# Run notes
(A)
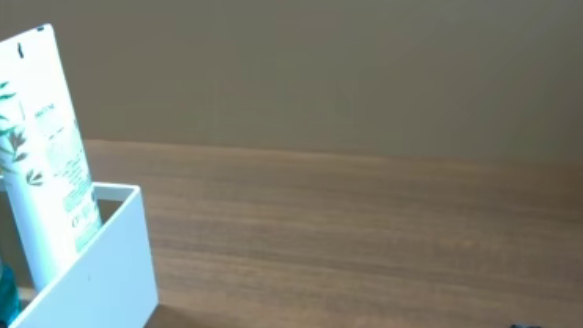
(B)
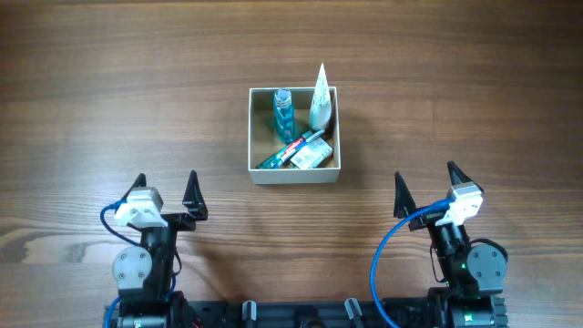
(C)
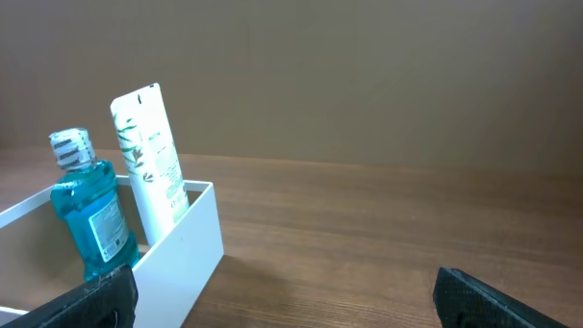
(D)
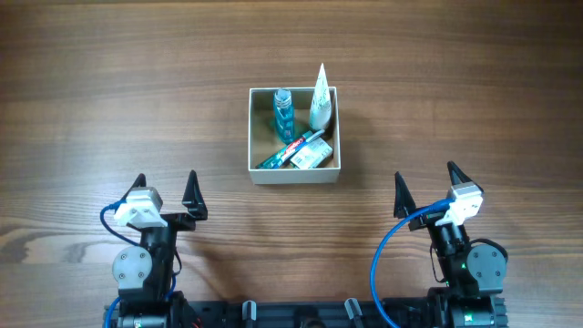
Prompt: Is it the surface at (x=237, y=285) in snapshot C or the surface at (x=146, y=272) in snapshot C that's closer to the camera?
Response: the surface at (x=146, y=272) in snapshot C

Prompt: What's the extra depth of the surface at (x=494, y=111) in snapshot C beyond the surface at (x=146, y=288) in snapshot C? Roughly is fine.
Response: 11 in

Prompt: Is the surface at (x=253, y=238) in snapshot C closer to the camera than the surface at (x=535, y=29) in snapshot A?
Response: yep

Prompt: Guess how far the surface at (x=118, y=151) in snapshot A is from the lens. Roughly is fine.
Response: 26 in

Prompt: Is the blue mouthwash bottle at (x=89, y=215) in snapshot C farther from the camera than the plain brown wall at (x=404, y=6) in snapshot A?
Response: nope

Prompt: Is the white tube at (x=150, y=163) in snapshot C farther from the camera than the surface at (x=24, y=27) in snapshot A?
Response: nope

